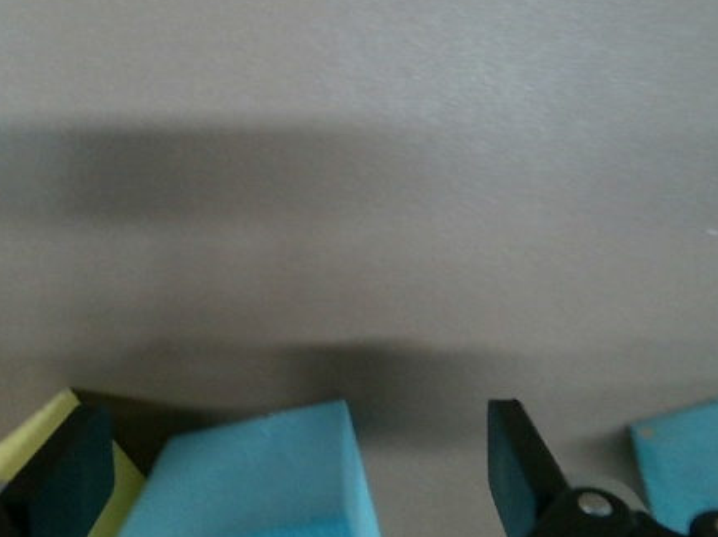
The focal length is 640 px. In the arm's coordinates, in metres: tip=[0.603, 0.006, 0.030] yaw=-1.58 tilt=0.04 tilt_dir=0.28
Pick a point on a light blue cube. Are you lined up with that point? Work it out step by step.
Light blue cube: at (253, 508)
Spot straight below the gripper: (308, 360)
Gap right in the image ≈ -0.011 m
Gap up in the image ≈ -0.019 m
Image right, in the arm's axes = (cos(yaw), sin(yaw)) = (cos(-1.58), sin(-1.58)) = (-0.009, -1.000)
Image up, in the arm's axes = (-sin(yaw), cos(yaw)) = (1.000, -0.009)
Move = gap right × image right + gap up × image up = -0.011 × (-0.009, -1.000) + (-0.019) × (1.000, -0.009) = (-0.019, 0.011) m
Target = tip + move = (0.603, 0.006) + (-0.019, 0.011) = (0.584, 0.017) m
Length of the move = √((-0.019)² + 0.011²) = 0.022 m
Lined up (within 0.02 m)? 0.022 ≥ 0.02, so no
